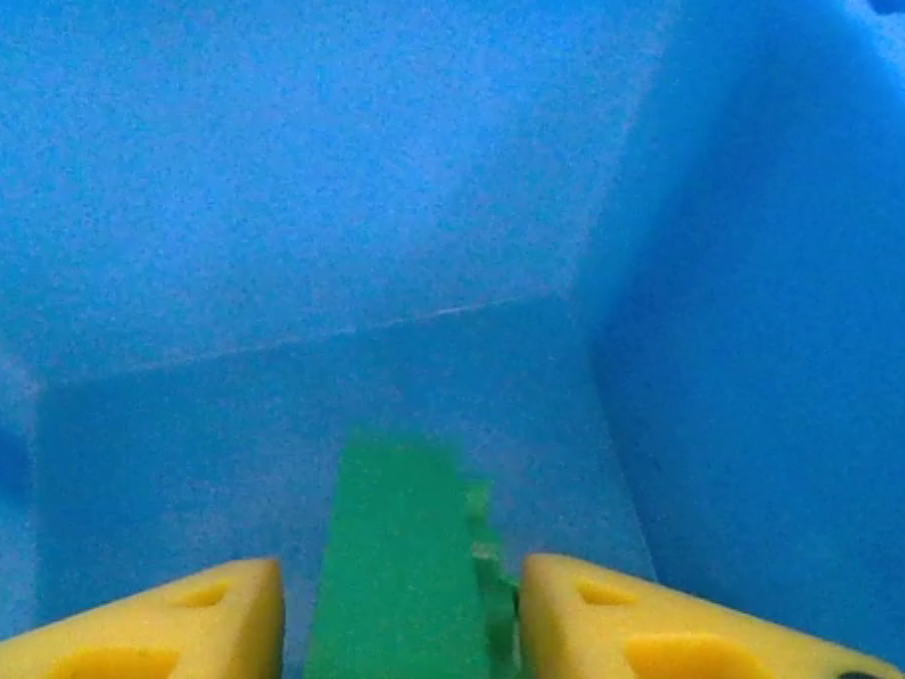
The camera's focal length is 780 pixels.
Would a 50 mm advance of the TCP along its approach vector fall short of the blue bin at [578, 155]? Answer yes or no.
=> yes
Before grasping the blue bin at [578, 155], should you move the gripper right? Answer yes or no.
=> yes
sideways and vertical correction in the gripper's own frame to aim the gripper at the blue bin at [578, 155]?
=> right by 32 mm; up by 37 mm
